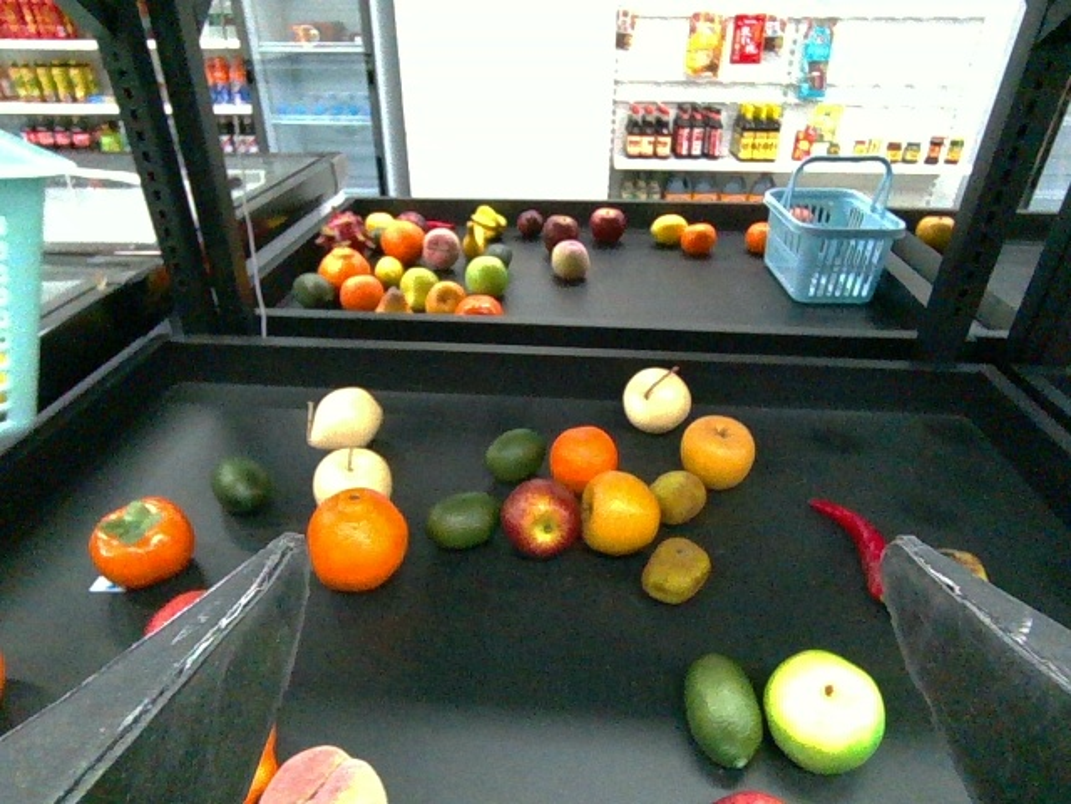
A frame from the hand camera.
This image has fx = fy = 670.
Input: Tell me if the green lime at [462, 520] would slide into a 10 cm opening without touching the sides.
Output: yes
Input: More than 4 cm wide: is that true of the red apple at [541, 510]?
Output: yes
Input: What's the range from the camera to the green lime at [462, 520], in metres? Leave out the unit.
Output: 0.695
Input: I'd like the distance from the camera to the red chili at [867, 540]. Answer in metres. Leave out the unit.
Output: 0.700
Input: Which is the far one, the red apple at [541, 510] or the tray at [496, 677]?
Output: red apple
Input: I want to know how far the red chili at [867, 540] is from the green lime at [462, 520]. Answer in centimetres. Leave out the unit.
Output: 42.7
